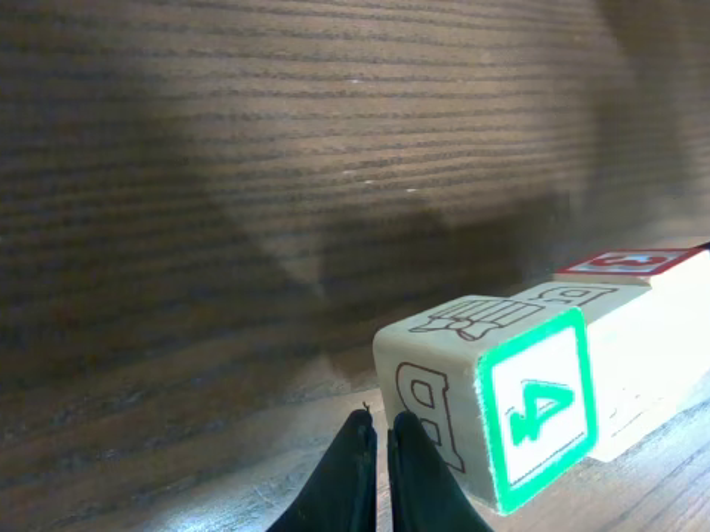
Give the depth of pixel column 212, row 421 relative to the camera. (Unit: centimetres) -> 10.3 cm
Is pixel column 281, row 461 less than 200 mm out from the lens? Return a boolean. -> true
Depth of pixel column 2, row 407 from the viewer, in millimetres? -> 85 mm
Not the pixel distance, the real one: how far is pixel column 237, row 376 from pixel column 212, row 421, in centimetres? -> 1.0 cm
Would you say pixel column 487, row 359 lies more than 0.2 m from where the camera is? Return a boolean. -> false
